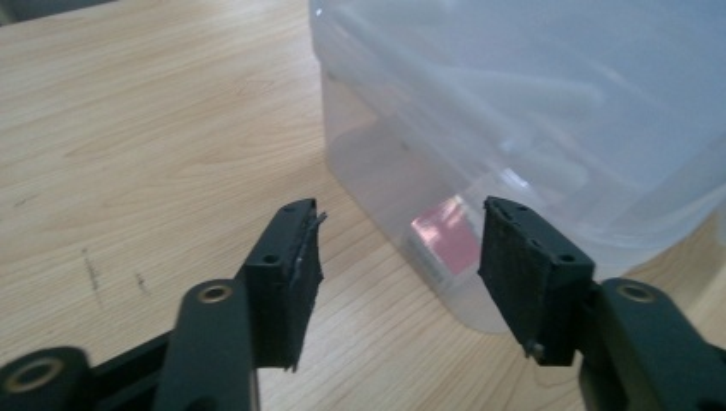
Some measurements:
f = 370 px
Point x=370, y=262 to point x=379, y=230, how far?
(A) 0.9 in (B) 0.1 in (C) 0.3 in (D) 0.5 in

A

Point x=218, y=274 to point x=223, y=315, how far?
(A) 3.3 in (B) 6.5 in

B

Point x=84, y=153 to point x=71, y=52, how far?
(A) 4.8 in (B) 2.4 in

A

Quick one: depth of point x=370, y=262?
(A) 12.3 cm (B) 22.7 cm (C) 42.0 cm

B

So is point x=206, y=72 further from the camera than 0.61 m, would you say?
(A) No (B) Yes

A

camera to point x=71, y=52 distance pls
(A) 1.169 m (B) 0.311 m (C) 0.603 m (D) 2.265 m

B

